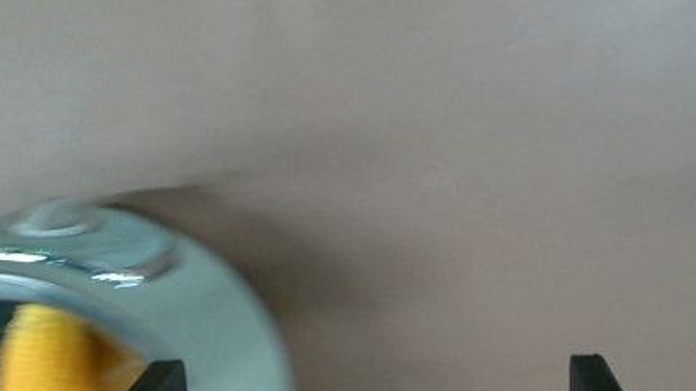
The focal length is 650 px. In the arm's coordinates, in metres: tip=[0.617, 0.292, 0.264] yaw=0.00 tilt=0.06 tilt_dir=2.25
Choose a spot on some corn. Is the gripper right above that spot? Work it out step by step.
Corn: pixel (37, 379)
Going straight down, the gripper lands at: (418, 192)
Gap right in the picture ≈ -0.200 m
Gap up in the picture ≈ -0.084 m
Picture right, in the arm's axes = (cos(yaw), sin(yaw)) = (cos(0.00), sin(0.00)) = (1.000, 0.000)
Picture up, in the arm's axes = (-sin(yaw), cos(yaw)) = (0.000, 1.000)
Move = gap right × picture right + gap up × picture up = -0.200 × (1.000, 0.000) + (-0.084) × (0.000, 1.000) = (-0.200, -0.084) m
Target = tip + move = (0.617, 0.292) + (-0.200, -0.084) = (0.417, 0.208) m
Length of the move = √((-0.200)² + (-0.084)²) = 0.217 m
Lined up (within 0.02 m)? 0.217 ≥ 0.02, so no
